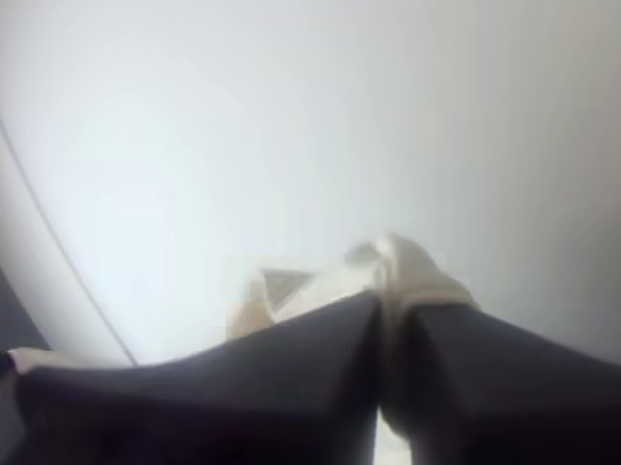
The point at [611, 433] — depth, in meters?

Maybe 0.036 m.

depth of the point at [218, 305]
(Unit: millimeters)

Roughly 1037 mm.

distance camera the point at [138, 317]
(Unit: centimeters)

The point at [138, 317] sits about 124.0 cm away.

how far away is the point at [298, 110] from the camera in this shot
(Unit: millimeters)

It's about 730 mm away.

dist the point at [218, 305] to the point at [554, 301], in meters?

Around 0.637 m, point to point.

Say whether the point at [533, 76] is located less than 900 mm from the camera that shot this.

yes

